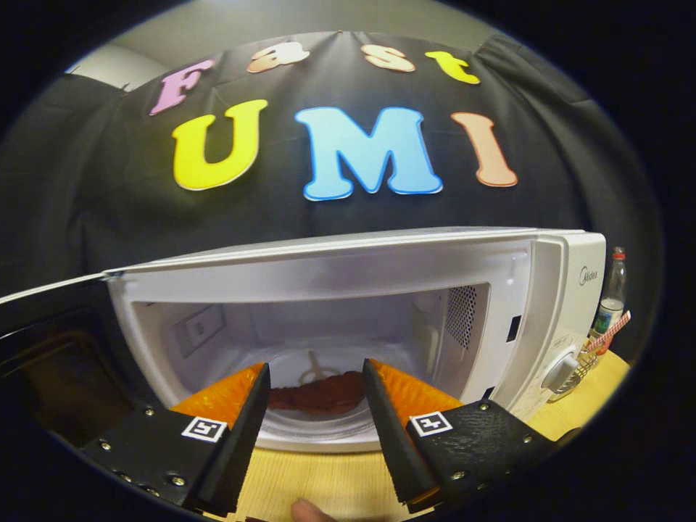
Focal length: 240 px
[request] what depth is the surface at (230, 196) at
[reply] approximately 506 mm
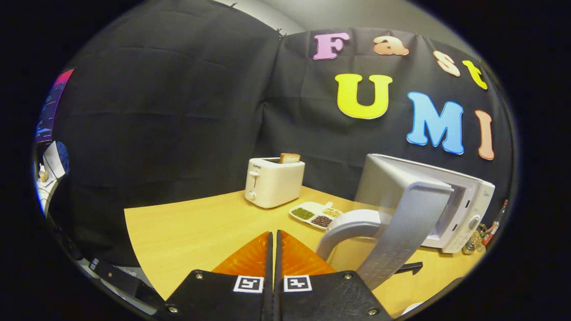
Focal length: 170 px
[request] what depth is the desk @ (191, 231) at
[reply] approximately 314 mm
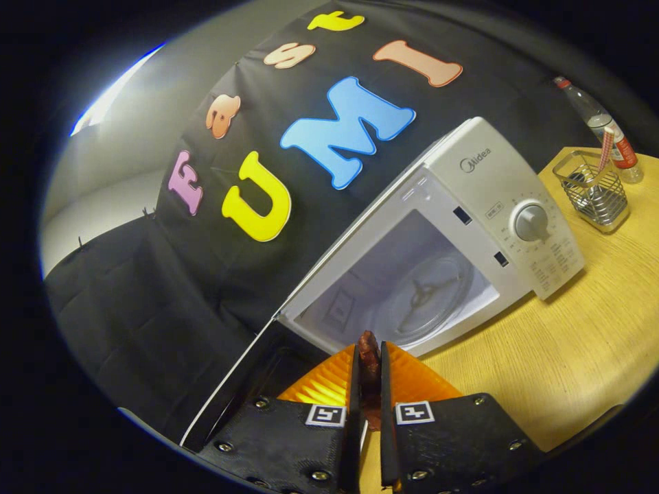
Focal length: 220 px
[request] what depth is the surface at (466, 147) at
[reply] approximately 136 mm
